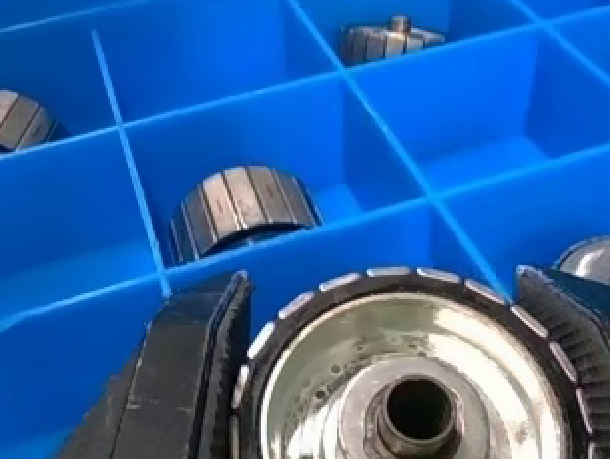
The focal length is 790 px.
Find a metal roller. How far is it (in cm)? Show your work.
Location: (246, 204)
Endpoints: (173, 225), (305, 187)
Apparent span = sqrt((305 - 173)**2 + (225 - 187)**2) = 137 px
Actual span ~ 2.9 cm
Distance from the camera = focal length * actual span / apparent span = 790 * 2.9 / 137 = 16.7 cm
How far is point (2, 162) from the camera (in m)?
0.17
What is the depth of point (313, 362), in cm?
8.6
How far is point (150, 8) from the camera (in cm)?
19.9
